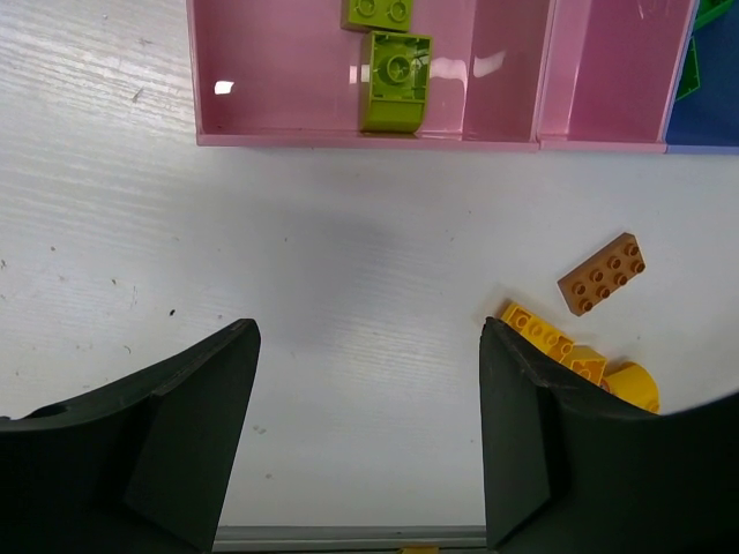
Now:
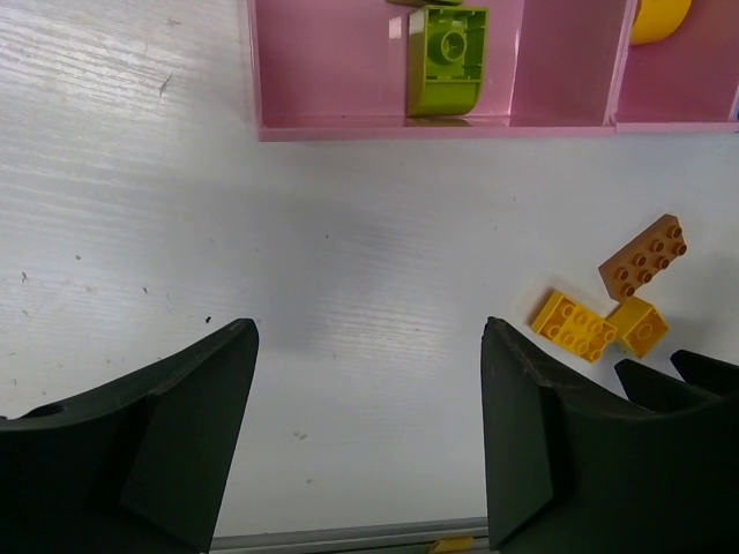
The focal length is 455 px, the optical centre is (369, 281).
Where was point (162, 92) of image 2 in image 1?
[133, 103]
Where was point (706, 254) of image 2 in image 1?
[666, 273]
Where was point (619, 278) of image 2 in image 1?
[576, 292]
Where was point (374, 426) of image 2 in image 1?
[333, 426]
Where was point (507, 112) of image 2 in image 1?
[459, 130]
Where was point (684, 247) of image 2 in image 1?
[642, 265]
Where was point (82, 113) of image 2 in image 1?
[61, 119]
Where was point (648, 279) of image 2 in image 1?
[606, 295]
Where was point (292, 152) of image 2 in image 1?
[253, 161]
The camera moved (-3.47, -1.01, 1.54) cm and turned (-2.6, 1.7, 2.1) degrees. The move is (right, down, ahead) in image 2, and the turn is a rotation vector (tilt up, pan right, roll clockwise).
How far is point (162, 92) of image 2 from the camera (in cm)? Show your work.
Same point in image 1: (133, 103)
Lens distortion: small
Corrected for the turn = (133, 103) rotated by (2.6, -1.7, -2.1) degrees = (104, 85)
Shift in x = 104 - 162 = -58 px
Pixels from centre = 104 - 369 = -265 px
Depth = (focal length × move right - pixels from centre × move ahead) / shift = (455 × (-3.47) - (-265) × 1.54) / (-58) = (-1578.85 - (-408.1)) / (-58) = -1170.75 / (-58) = 20.2 cm
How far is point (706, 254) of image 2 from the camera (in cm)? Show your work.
Same point in image 1: (666, 273)
Lens distortion: small
Corrected for the turn = (666, 273) rotated by (2.6, -1.7, -2.1) degrees = (647, 242)
Shift in x = 647 - 706 = -59 px
Pixels from centre = 647 - 369 = 278 px
Depth = (focal length × move right - pixels from centre × move ahead) / shift = (455 × (-3.47) - 278 × 1.54) / (-59) = (-1578.85 - 428.12) / (-59) = -2006.97 / (-59) = 34.0 cm
